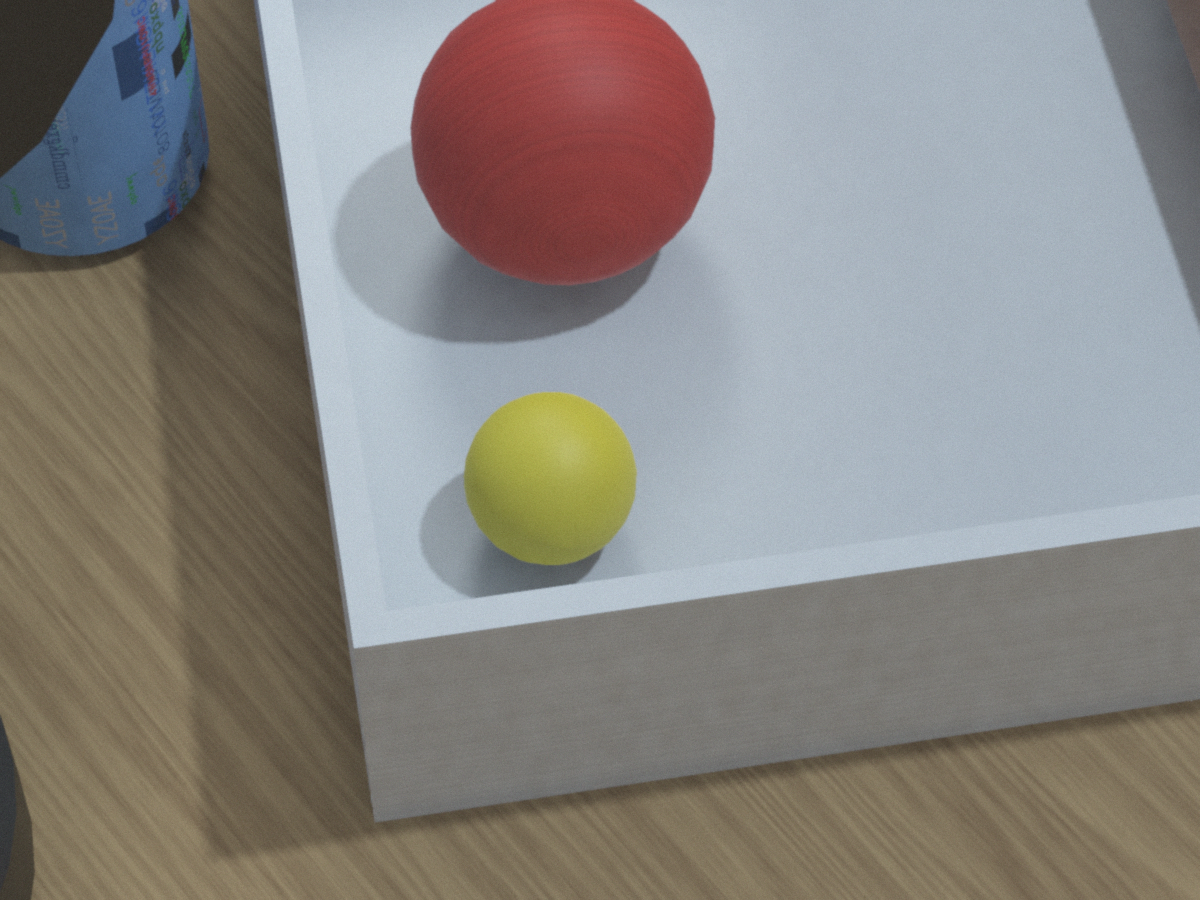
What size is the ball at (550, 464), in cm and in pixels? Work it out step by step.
True size ≈ 3.9 cm
Endpoints: (550, 392), (550, 564)
Size in the image = 564 - 392 = 172 px
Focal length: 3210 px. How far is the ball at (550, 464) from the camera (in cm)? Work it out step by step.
Depth = focal length · true size / size in the image = 3210 · 3.9 / 172 = 72.8 cm
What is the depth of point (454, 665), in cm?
66.3
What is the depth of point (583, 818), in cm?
71.3
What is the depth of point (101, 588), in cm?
74.7
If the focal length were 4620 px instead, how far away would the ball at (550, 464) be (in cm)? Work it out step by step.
Depth = focal length · true size / size in the image = 4620 · 3.9 / 172 = 104.8 cm
